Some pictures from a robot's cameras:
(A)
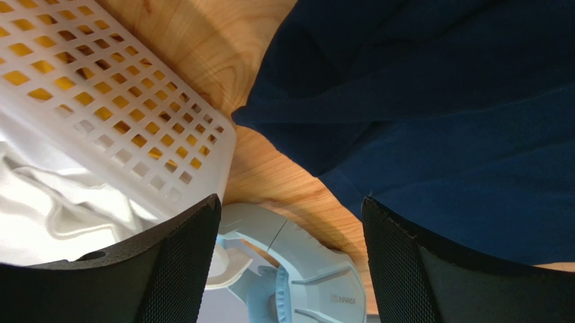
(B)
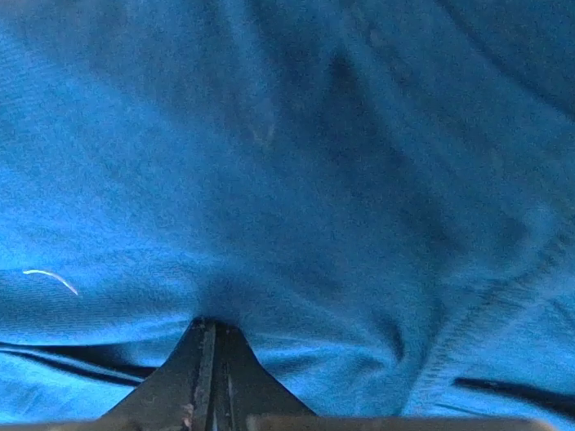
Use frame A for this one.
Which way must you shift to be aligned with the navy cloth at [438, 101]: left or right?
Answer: right
